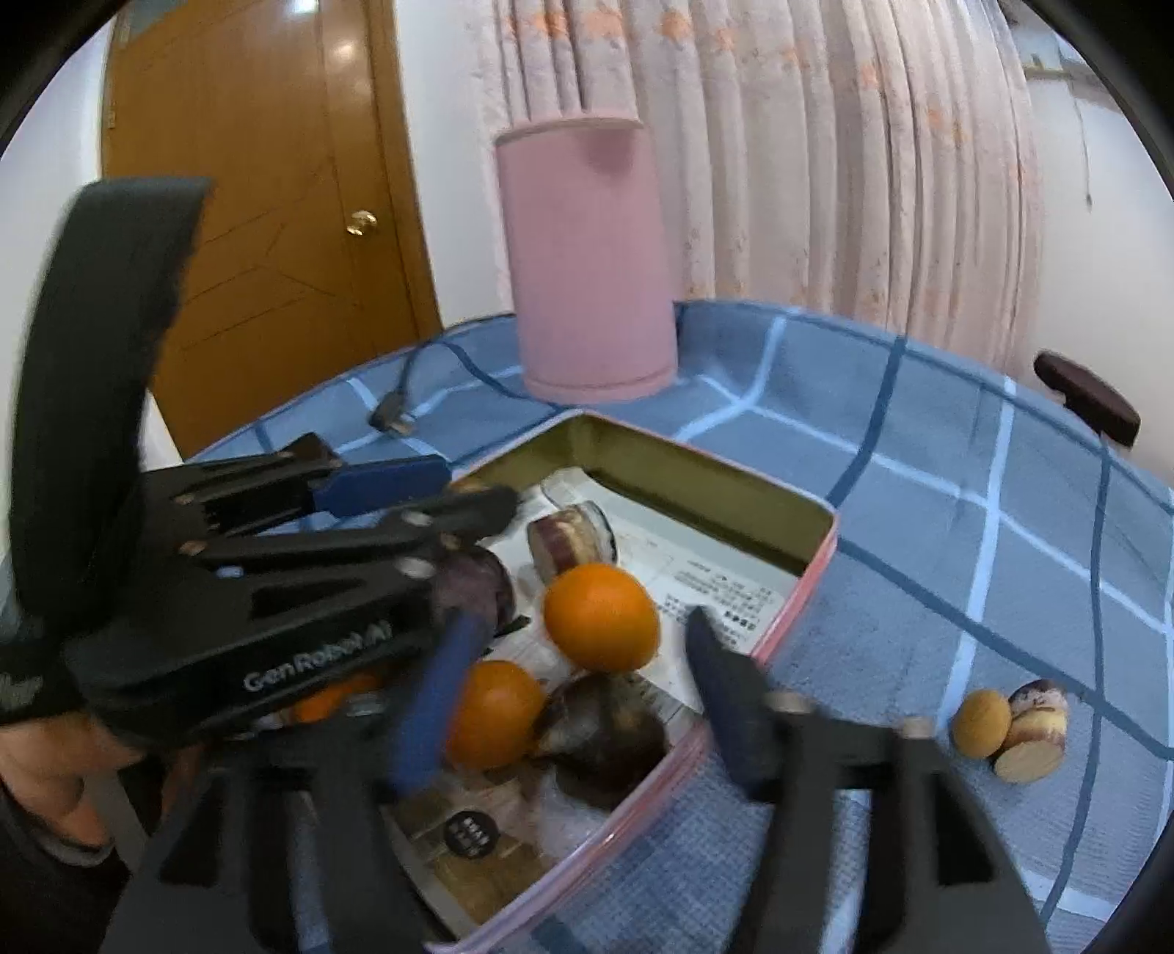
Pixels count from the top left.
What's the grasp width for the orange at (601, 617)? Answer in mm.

Best guess: 38 millimeters.

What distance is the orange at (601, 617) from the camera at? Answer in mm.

That's 139 millimeters.

